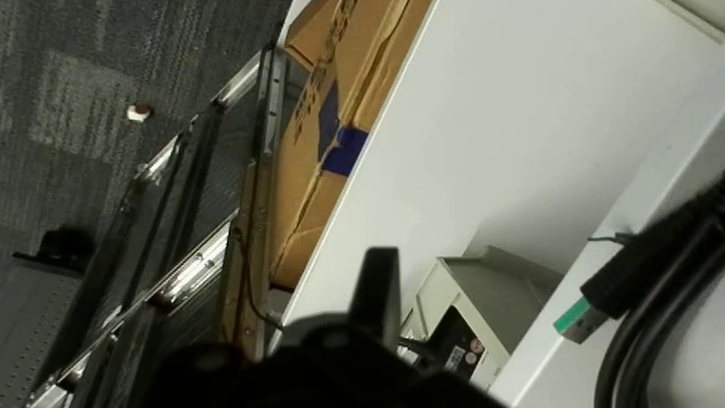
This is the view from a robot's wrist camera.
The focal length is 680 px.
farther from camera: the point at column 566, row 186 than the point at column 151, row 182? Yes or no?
No.
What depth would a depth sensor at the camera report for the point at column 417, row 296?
About 2 ft.
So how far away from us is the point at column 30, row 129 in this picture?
About 6 ft.
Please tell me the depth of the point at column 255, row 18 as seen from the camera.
About 6 ft.
